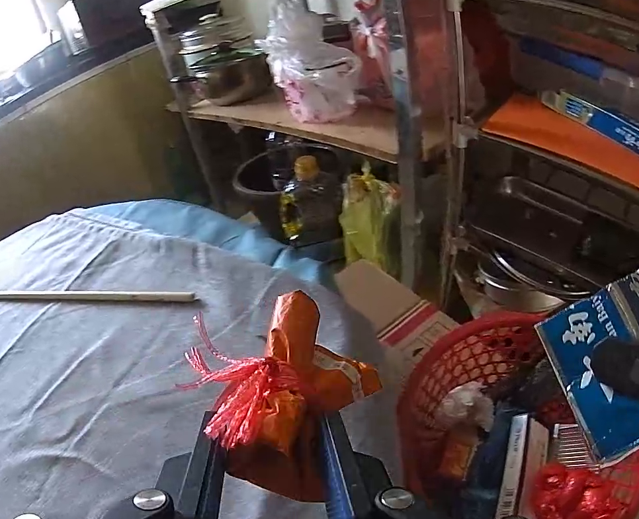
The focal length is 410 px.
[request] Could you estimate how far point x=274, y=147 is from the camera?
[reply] That's 1.004 m.
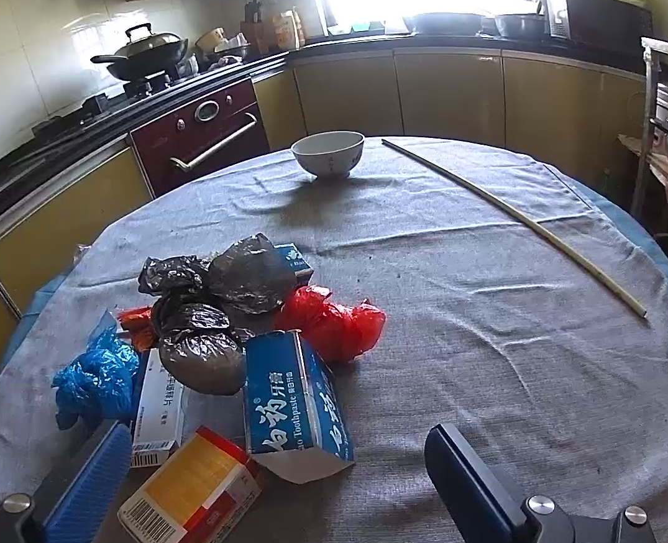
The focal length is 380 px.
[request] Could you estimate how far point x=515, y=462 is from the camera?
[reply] That's 0.206 m.
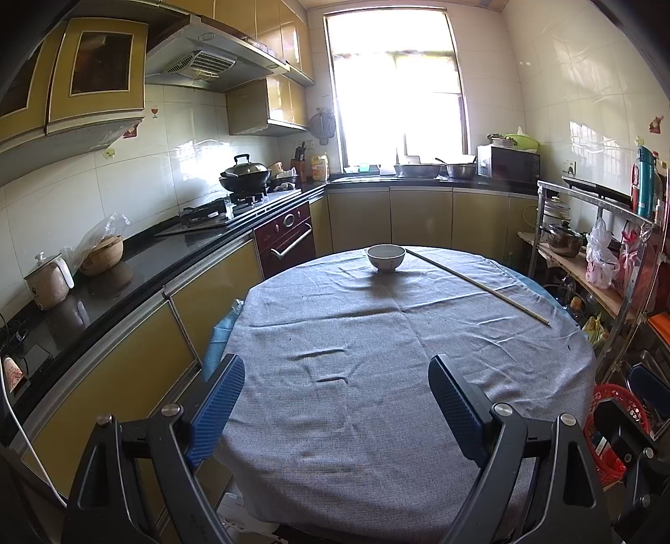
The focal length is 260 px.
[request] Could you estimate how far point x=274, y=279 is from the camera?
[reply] That's 0.773 m.
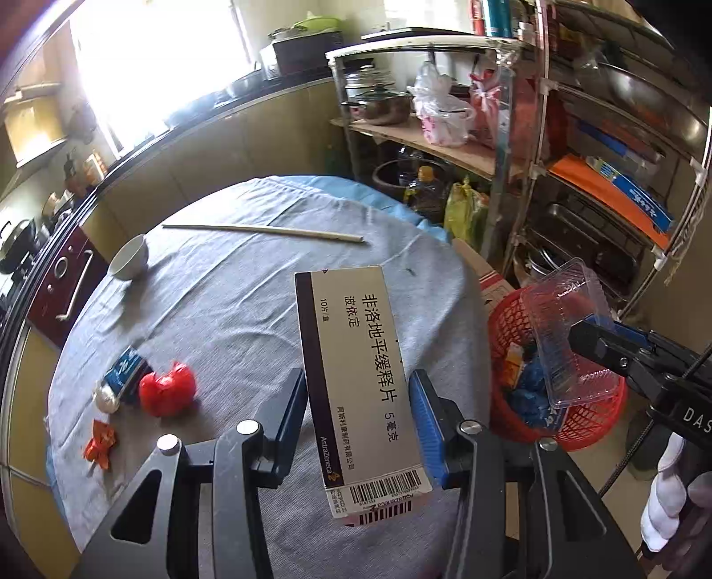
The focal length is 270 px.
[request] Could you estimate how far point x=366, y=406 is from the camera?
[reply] That's 0.110 m.
